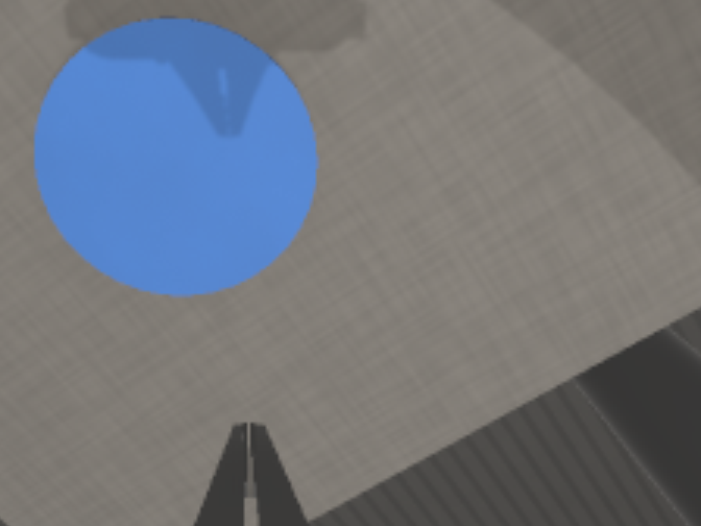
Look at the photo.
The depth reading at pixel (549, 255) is 282 millimeters.
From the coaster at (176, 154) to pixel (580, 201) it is 153 millimeters.
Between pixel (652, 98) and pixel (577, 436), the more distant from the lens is pixel (577, 436).
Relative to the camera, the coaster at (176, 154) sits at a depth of 244 millimeters.
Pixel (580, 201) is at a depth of 276 millimeters.
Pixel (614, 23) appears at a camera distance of 252 millimeters.
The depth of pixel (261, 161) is 249 millimeters.
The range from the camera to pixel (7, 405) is 278 millimeters.
